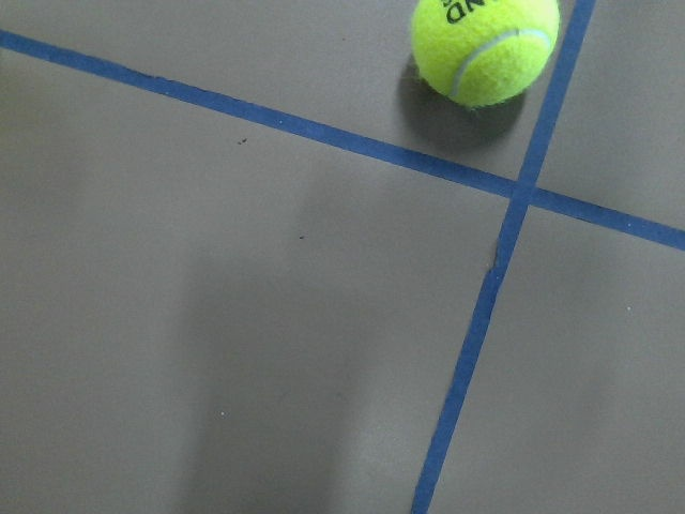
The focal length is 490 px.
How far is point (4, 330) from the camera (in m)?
0.30
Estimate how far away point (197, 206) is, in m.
0.29
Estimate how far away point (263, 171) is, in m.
0.28
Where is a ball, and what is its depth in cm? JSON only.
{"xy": [482, 50], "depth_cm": 21.5}
